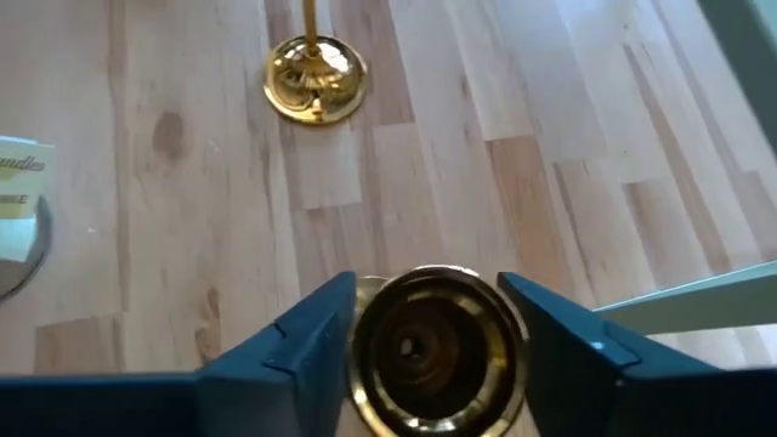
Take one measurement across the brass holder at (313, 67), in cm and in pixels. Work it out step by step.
Physical size: about 6.3 cm
Edges: (284, 42), (347, 116)
Size in pixels = sqrt((347 - 284)^2 + (116 - 42)^2) = 97 px
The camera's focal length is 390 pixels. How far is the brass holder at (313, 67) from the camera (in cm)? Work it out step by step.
Depth = focal length * physical size / size in pixels = 390 * 6.3 / 97 = 25.3 cm
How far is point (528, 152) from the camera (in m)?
0.267
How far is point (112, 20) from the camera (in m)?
0.250
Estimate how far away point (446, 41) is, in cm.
28.2
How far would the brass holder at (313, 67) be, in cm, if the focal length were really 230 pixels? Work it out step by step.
Depth = focal length * physical size / size in pixels = 230 * 6.3 / 97 = 14.9 cm
